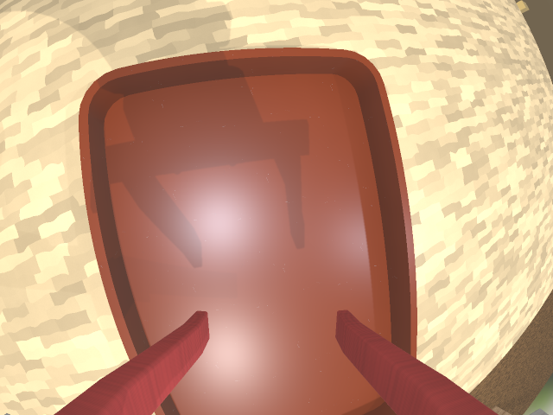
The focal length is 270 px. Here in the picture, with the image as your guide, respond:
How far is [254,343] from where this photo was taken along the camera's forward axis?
0.177 meters

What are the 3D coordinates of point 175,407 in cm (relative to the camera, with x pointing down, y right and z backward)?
(15.3, -7.7, -16.0)

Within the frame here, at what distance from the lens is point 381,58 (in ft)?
0.680

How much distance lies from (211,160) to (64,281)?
0.136m

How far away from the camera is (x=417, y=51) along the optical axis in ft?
0.721

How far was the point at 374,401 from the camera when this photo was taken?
205 mm

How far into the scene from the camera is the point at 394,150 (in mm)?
173

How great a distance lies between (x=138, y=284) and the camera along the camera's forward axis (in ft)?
0.518

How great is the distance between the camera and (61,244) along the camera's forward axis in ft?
0.480

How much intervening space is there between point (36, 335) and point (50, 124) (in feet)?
0.528

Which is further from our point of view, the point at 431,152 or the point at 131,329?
the point at 431,152

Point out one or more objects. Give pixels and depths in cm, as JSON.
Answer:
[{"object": "tray", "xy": [252, 221], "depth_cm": 17.7}]

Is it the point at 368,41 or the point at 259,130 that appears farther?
the point at 368,41

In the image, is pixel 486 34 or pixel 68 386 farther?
pixel 486 34

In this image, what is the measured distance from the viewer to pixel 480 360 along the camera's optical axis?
0.254 m

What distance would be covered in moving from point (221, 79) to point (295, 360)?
0.687ft

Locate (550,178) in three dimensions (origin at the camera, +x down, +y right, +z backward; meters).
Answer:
(-0.051, 0.484, -0.306)

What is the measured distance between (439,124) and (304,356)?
0.783 ft
